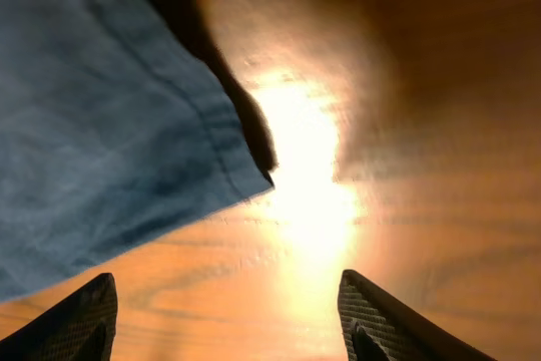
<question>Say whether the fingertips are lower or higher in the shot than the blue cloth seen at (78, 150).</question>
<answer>lower</answer>
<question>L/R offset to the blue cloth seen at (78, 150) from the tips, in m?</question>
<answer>left: 0.052 m</answer>
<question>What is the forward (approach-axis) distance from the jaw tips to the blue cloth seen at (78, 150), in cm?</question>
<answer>about 3.7 cm</answer>
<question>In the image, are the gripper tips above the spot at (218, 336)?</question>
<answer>yes</answer>
